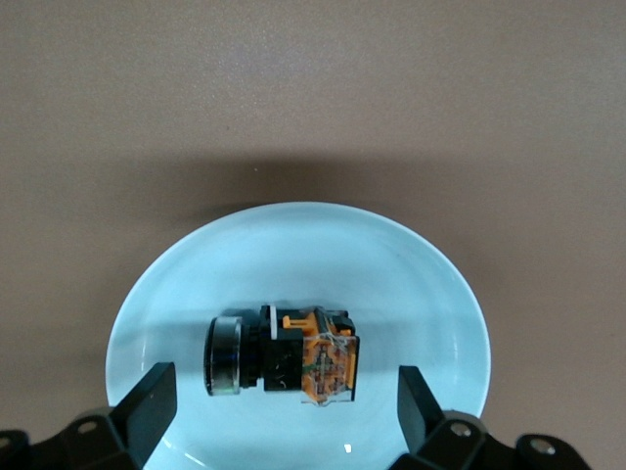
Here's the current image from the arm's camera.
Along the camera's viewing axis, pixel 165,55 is 6.2 inches out.
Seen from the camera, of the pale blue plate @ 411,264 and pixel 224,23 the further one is the pale blue plate @ 411,264.
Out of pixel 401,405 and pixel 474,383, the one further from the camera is pixel 474,383.
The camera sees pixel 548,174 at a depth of 7.1 inches.
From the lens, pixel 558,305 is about 7.9 inches away.
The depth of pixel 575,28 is 6.5 inches.
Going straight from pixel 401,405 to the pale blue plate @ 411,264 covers 2.5 inches.
